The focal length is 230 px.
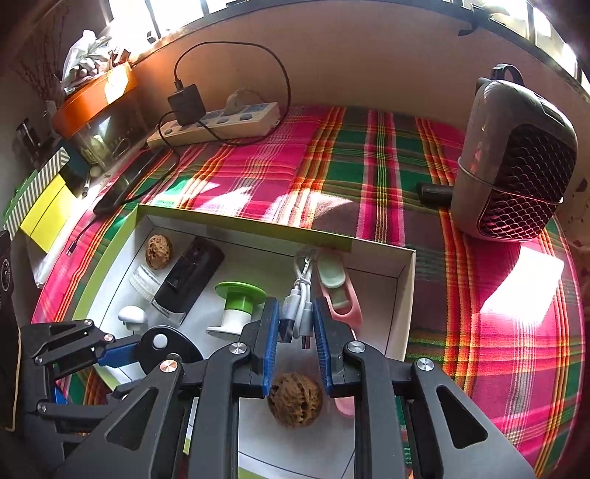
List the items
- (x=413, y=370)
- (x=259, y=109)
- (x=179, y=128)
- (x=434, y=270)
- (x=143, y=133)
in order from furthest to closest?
(x=143, y=133), (x=179, y=128), (x=259, y=109), (x=434, y=270), (x=413, y=370)

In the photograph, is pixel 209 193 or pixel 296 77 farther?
pixel 296 77

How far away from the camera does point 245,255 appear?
0.567 feet

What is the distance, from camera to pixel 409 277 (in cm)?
11.2

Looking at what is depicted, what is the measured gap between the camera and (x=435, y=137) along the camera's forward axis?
246mm

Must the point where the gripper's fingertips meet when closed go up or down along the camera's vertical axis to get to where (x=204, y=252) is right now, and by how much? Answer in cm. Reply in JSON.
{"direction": "up", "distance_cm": 3.2}

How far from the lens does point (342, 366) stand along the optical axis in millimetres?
73

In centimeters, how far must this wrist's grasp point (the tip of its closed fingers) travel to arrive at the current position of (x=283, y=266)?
4.2

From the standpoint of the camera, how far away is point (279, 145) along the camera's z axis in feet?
0.87

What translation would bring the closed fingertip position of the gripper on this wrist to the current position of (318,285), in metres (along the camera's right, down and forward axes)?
(0.014, -0.013, 0.008)

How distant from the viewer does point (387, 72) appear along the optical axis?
247 millimetres

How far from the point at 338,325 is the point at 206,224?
128 millimetres

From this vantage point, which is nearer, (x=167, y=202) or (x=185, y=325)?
(x=185, y=325)

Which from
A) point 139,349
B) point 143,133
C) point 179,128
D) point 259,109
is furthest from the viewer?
point 143,133

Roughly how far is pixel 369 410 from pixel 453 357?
104mm

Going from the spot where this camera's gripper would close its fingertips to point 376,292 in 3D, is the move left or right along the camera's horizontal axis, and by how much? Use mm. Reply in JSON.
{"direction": "right", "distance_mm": 53}

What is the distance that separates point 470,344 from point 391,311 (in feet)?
0.22

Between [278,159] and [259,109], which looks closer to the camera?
[278,159]

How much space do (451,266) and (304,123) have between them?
0.877ft

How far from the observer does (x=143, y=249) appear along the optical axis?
0.642 feet

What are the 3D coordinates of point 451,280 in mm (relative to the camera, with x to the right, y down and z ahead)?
(117, 25, 137)

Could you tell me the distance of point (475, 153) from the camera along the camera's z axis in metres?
0.10

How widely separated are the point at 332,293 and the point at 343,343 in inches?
1.72

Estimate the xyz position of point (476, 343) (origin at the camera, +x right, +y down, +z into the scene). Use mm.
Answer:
(126, 66, 108)

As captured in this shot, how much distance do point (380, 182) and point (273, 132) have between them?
0.567 feet

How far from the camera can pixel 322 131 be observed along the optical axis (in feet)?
0.90

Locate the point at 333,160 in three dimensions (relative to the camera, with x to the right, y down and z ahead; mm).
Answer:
(43, -94, 232)
